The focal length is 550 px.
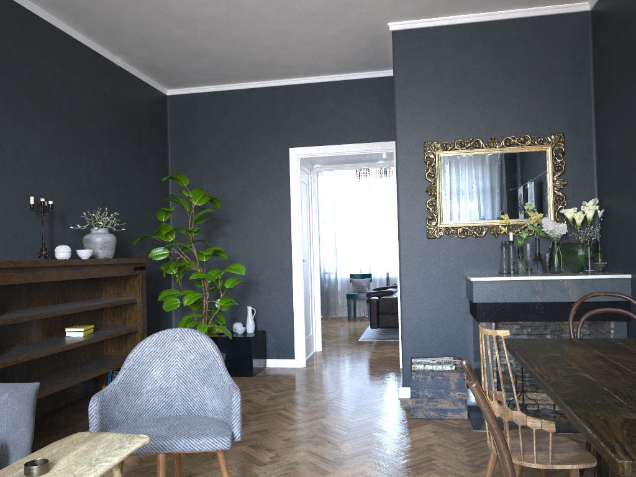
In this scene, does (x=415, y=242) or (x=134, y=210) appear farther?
(x=134, y=210)

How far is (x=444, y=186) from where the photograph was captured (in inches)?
171

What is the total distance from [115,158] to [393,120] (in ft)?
8.87

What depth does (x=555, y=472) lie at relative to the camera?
2825mm

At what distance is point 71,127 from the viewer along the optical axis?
4.34 meters

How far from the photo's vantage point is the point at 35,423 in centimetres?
366

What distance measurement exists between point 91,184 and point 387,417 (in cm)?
301

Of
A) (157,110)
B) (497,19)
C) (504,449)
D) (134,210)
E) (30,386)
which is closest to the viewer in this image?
(504,449)

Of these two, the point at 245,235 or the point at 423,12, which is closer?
the point at 423,12

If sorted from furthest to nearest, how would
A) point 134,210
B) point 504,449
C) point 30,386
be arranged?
point 134,210, point 30,386, point 504,449

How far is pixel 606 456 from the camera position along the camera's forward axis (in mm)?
1166

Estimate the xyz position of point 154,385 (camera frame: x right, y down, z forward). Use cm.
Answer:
(-78, 66, 262)

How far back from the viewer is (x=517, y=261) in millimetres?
4077

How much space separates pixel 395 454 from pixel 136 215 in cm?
341

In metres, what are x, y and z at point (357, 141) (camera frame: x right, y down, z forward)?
(0.40, -1.08, 5.64)

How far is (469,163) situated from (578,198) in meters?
0.85

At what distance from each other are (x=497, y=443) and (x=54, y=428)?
3072mm

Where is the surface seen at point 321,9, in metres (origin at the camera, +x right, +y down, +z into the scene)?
(0.03, -1.79, 4.13)

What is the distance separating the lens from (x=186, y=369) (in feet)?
8.71

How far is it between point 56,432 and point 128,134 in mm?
2840

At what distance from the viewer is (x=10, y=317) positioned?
317 cm

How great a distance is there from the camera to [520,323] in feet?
13.8

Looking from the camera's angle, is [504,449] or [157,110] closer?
[504,449]
